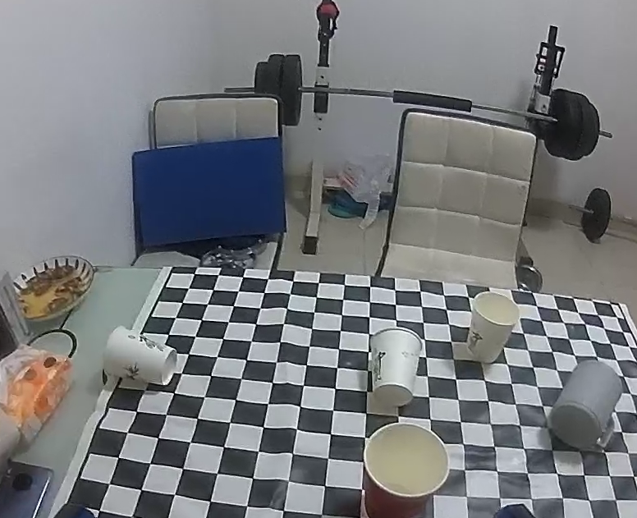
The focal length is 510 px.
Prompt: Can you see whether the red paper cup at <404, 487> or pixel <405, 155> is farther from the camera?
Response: pixel <405, 155>

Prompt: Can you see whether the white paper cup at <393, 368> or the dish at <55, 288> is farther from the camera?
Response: dish

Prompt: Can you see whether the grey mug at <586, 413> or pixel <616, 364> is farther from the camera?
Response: pixel <616, 364>

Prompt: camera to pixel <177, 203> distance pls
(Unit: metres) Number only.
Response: 1.470

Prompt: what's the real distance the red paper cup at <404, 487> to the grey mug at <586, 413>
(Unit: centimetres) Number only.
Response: 29.0

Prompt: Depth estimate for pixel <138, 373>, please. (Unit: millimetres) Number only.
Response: 653

